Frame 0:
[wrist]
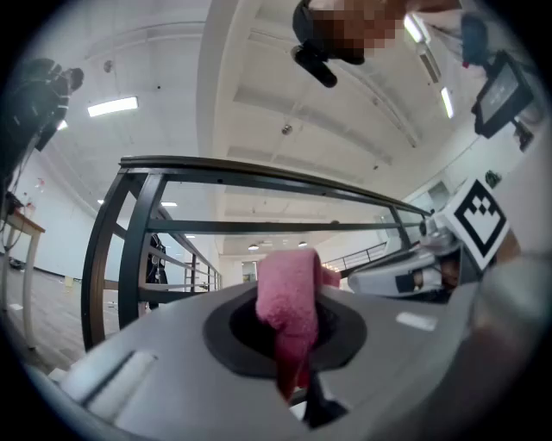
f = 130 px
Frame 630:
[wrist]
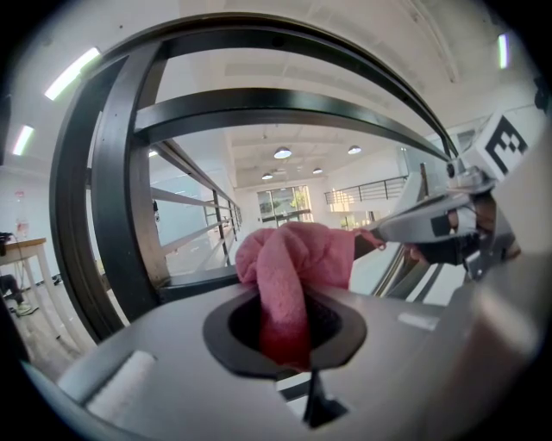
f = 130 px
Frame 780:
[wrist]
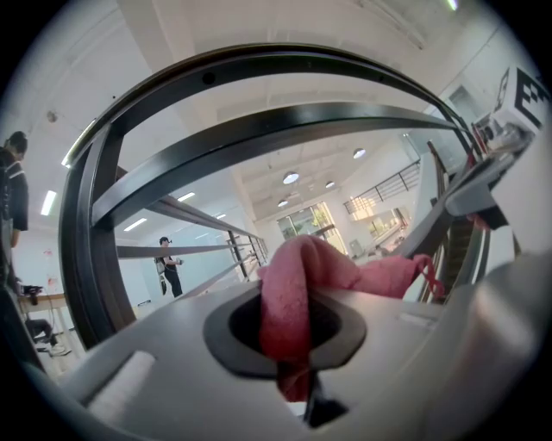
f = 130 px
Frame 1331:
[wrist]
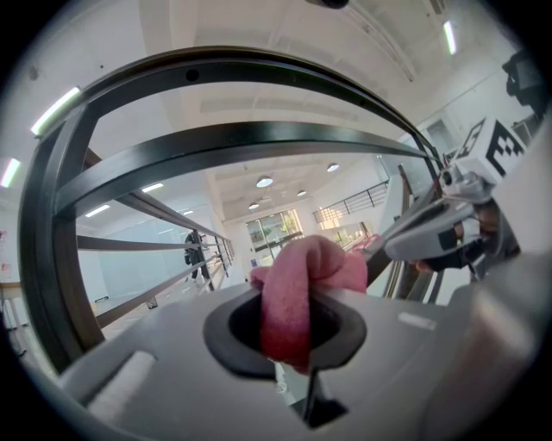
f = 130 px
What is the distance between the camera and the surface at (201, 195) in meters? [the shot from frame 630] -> 3.989m from the camera.
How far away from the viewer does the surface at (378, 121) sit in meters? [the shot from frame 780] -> The depth is 0.134m.
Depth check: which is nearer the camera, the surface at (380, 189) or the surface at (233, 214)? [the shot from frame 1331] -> The surface at (380, 189) sits closer.
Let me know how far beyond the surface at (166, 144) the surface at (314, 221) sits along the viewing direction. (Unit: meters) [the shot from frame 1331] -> The gap is 7.619m.
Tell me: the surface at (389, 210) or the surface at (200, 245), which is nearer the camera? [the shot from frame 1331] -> The surface at (200, 245) is the nearer one.
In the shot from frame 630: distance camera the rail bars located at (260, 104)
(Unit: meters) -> I'd estimate 0.103m.
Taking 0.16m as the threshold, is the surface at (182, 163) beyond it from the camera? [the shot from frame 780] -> Nope.
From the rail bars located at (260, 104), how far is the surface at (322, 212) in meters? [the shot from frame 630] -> Best guess: 8.279m.
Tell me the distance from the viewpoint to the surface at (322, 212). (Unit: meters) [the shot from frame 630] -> 7.897m from the camera.
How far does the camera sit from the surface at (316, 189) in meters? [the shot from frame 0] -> I'd estimate 0.503m.
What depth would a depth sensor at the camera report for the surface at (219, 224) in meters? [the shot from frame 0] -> It's 0.335m away.
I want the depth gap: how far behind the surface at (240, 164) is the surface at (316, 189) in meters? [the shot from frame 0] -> The surface at (316, 189) sits 0.094m further back.
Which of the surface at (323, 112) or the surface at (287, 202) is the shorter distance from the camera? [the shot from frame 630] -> The surface at (323, 112).
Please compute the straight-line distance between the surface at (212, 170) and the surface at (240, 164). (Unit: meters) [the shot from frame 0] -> approx 0.093m
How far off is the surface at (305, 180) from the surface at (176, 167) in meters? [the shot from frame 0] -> The distance is about 0.453m.
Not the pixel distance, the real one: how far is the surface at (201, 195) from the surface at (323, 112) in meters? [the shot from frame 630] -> I'd say 4.704m.
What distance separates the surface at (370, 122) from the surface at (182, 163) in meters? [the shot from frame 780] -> The distance is about 0.224m.
